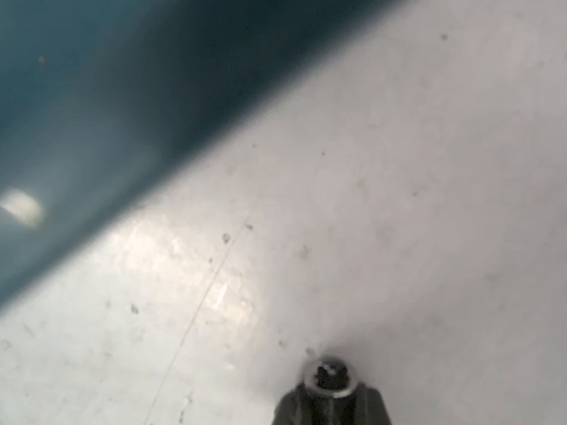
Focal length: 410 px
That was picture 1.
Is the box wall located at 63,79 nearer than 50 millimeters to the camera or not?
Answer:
No
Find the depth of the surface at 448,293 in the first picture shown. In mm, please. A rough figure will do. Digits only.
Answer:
87
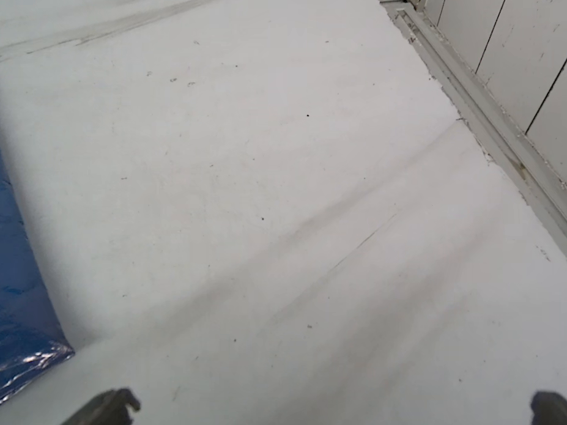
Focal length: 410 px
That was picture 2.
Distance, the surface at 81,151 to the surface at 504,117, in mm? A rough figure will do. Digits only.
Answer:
325
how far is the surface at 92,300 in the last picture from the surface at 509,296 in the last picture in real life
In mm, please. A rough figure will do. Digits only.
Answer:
194
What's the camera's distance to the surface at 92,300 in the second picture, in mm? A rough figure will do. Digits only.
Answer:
196
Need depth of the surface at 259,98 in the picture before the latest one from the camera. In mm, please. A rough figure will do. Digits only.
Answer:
82
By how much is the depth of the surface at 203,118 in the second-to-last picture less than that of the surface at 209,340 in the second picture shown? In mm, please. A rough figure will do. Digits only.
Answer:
100
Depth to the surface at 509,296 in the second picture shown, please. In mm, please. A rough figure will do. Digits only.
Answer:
193
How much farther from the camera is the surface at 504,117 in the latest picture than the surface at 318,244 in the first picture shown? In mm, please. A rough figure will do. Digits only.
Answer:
248
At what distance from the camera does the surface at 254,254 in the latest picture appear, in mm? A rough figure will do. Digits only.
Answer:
208
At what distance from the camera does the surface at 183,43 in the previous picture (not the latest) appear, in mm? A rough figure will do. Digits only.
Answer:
80
